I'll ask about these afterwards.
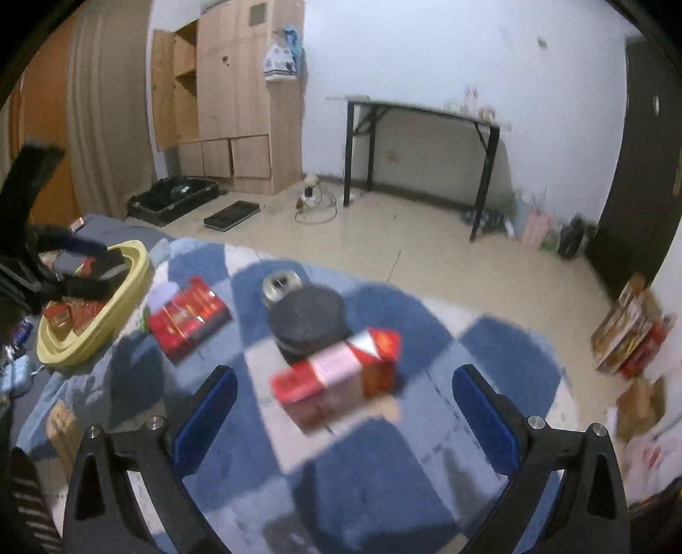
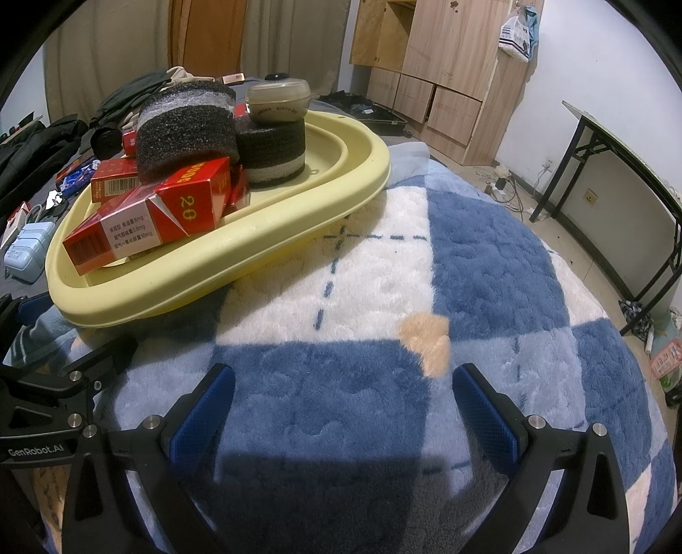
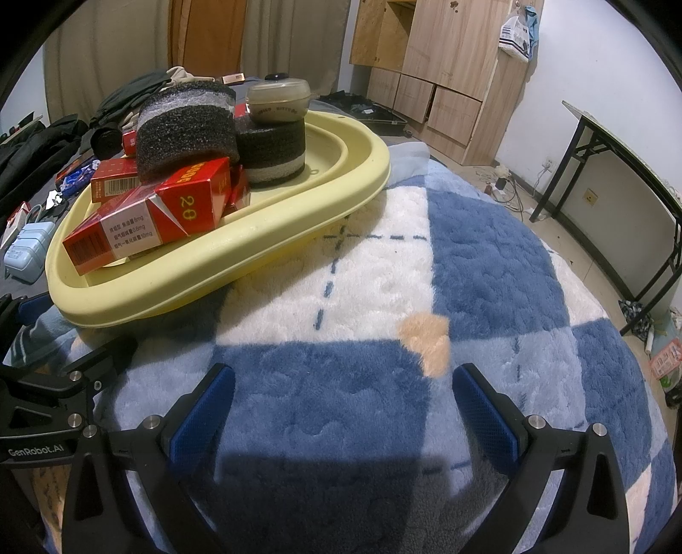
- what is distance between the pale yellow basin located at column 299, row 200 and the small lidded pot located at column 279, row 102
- 10.8 cm
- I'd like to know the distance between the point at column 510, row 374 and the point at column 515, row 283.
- 7.0 cm
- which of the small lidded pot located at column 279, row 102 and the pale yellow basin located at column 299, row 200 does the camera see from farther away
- The small lidded pot
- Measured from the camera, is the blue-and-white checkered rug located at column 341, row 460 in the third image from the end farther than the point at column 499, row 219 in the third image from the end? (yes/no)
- No
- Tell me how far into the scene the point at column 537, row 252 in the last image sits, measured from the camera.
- 18.1 cm
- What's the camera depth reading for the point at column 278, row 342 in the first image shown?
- 25.2 cm
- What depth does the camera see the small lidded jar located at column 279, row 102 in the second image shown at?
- 16.2 cm
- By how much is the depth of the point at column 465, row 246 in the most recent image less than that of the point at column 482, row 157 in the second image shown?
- 124.6 cm
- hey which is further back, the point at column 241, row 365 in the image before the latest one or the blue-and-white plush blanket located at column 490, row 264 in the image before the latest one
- The blue-and-white plush blanket located at column 490, row 264 in the image before the latest one
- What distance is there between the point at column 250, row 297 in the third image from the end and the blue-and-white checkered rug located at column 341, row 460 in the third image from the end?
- 24.2 cm
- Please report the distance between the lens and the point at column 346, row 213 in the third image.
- 14.8 cm
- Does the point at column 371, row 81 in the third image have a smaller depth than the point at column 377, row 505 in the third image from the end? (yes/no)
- No
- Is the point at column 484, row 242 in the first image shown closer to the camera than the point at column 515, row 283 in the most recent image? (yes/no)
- No
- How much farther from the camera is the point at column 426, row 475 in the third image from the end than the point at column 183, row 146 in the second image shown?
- 4.1 cm
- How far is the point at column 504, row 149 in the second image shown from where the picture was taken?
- 141.6 cm
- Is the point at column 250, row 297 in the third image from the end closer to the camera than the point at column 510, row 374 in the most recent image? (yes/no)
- No
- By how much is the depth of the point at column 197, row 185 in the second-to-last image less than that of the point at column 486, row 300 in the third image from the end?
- 94.3 cm
